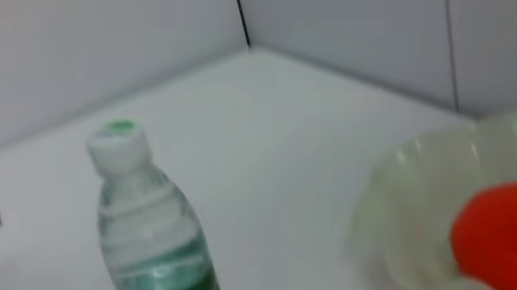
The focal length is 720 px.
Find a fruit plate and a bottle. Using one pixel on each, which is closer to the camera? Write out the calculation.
Fruit plate: pixel (424, 181), depth ≈ 54.3 cm
Bottle: pixel (155, 255), depth ≈ 40.6 cm
Comparison: 40.6 < 54.3
Answer: bottle
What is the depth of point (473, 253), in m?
0.449
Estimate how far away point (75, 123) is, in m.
0.918
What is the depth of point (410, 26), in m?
0.721
